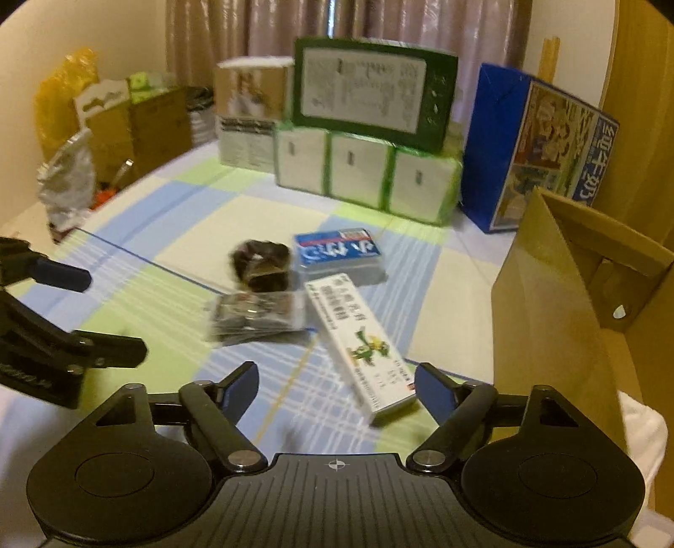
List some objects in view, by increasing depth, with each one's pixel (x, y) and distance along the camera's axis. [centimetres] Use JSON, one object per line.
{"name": "white rectangular box", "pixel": [381, 382], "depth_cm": 20.7}
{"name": "clear plastic packet", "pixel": [237, 317], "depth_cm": 24.6}
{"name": "blue clear plastic box", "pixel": [354, 252], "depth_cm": 29.8}
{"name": "blue milk carton box", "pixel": [525, 133], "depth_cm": 30.1}
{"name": "green box", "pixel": [395, 92], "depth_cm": 31.3}
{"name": "white rectangular box", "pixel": [359, 165], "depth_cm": 38.8}
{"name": "brown white cardboard box", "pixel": [259, 88], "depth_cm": 39.0}
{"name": "white rectangular box", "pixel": [301, 159], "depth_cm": 41.1}
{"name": "white rectangular box", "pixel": [247, 144], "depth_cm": 46.3}

